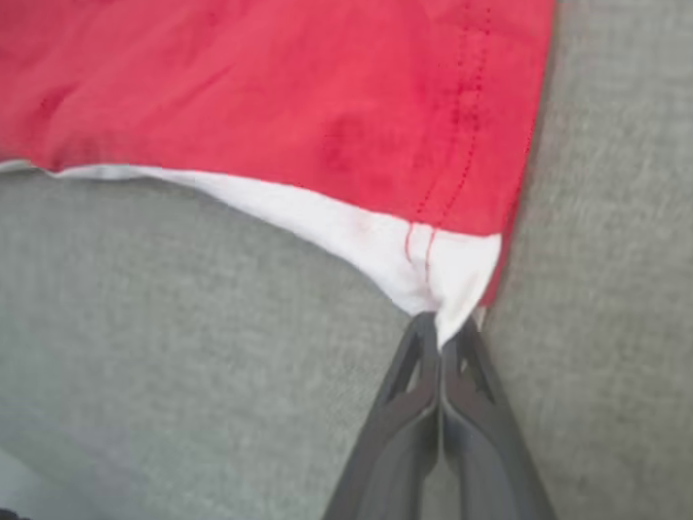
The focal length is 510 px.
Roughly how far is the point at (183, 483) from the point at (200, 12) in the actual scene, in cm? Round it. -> Approximately 15 cm.
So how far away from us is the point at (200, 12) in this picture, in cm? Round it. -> Approximately 19 cm.
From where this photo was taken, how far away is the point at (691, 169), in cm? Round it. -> Approximately 9 cm.
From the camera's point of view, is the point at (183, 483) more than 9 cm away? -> Yes.
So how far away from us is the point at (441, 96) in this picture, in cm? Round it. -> Approximately 13 cm.
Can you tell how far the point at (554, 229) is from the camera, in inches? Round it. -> Approximately 4 in.
